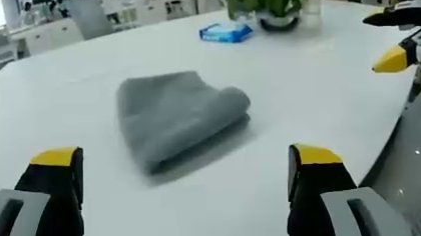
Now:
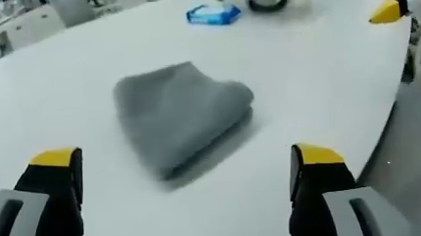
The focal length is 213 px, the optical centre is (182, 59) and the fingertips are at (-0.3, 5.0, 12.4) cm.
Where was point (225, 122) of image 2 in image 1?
[219, 123]
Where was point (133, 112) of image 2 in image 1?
[131, 111]
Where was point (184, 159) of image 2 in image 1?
[175, 154]
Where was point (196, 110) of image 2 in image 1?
[192, 112]
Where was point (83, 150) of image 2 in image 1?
[84, 150]
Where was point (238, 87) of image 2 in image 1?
[235, 93]
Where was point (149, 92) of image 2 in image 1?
[149, 94]
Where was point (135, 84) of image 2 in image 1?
[137, 86]
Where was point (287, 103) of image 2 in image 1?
[287, 113]
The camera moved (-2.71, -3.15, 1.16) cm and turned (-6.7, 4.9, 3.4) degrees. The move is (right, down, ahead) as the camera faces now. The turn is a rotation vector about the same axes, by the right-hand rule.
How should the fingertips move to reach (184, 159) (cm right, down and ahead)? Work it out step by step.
Same point in image 1: (175, 154)
Lens distortion: small
With the camera's turn undone = (175, 154) rotated by (6.7, -4.9, -3.4) degrees = (162, 127)
Parallax in y = 127 - 159 = -32 px
Pixels from centre = 127 - 59 = 68 px
Depth = (focal length * move down - pixels from centre * move ahead) / parallax = (213 * (-3.15) - 68 * 1.16) / (-32) = (-670.95 - 78.88) / (-32) = -749.83 / (-32) = 23.4 cm
Right of the camera ~ 0.3 cm
Down from the camera ~ 11.9 cm
From the fingertips = (right, down, depth) - fingertips = (0.3, 11.9, 23.4) - (-0.3, 5.0, 12.4) = (0.6, 6.9, 11.0) cm
Would closing now pinch that exact spot? no
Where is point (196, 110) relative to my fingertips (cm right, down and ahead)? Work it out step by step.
Same point in image 1: (192, 112)
Lens distortion: small
With the camera's turn undone = (192, 112) rotated by (6.7, -4.9, -3.4) degrees = (176, 86)
Parallax in y = 86 - 110 = -24 px
Pixels from centre = 86 - 59 = 27 px
Depth = (focal length * move down - pixels from centre * move ahead) / parallax = (213 * (-3.15) - 27 * 1.16) / (-24) = (-670.95 - 31.32) / (-24) = -702.27 / (-24) = 29.3 cm
Right of the camera ~ 2.1 cm
Down from the camera ~ 7.2 cm
From the fingertips = (right, down, depth) - fingertips = (2.1, 7.2, 29.3) - (-0.3, 5.0, 12.4) = (2.4, 2.2, 16.9) cm
Would closing now pinch that exact spot? no
